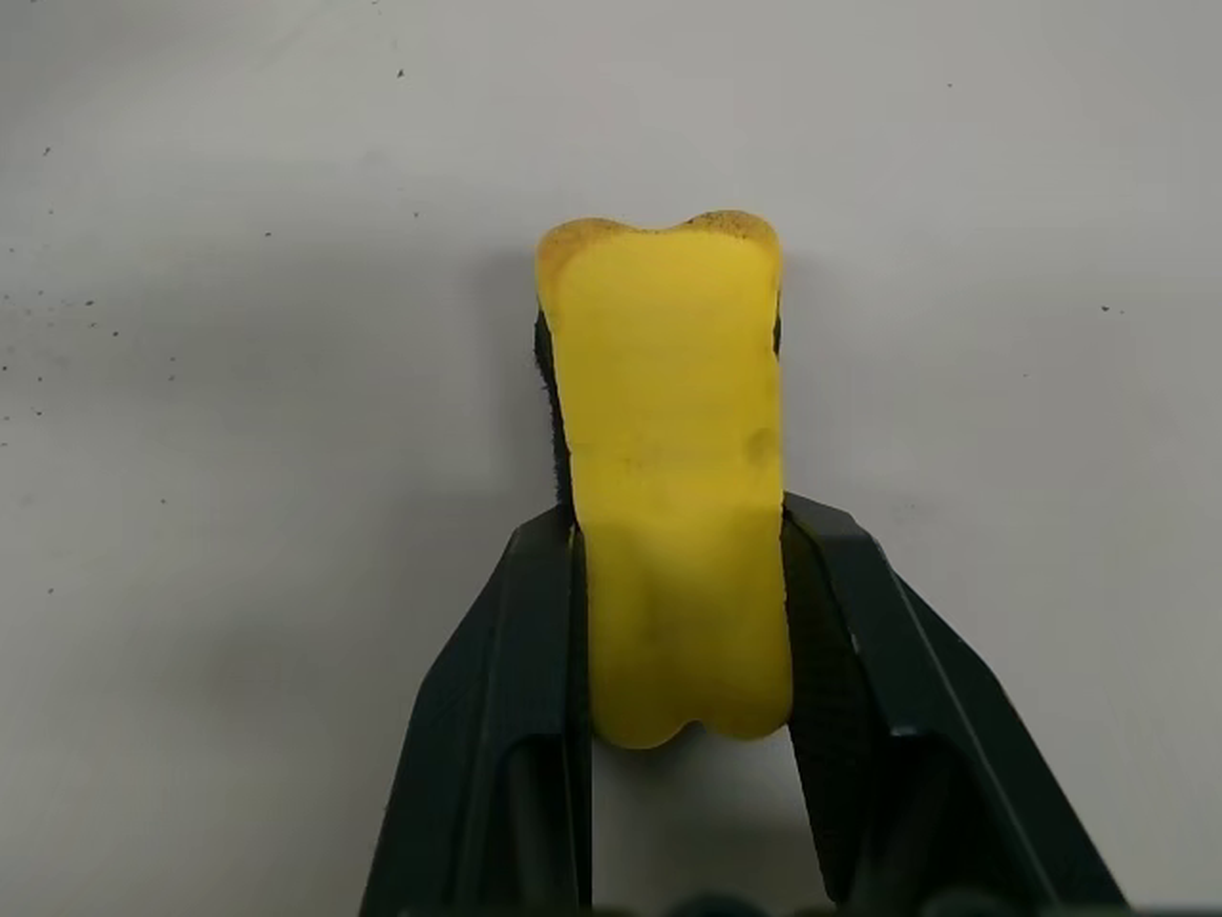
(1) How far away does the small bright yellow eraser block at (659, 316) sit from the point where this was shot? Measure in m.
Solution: 0.090 m or so.
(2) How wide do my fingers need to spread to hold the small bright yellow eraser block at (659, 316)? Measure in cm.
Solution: Probably around 2.5 cm.
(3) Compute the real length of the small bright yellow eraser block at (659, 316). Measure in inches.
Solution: 2.3 in.
